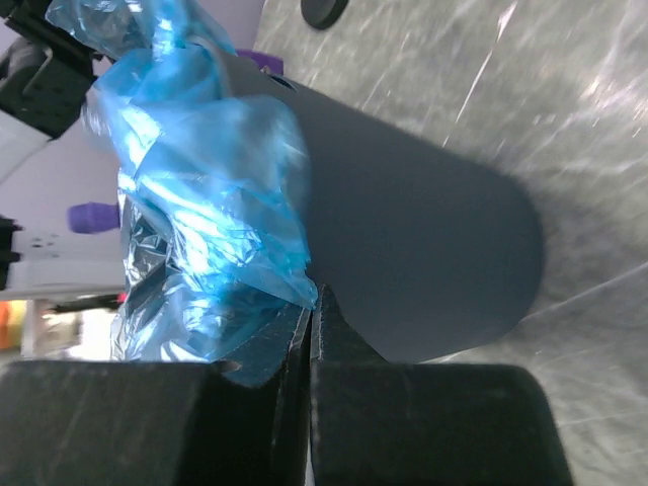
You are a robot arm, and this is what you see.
Measured from the camera, point (341, 78) is 49.9 cm away.
From the lens, point (544, 80) is about 29.1 cm away.
The distance from the camera to point (429, 231) is 20.5 cm.
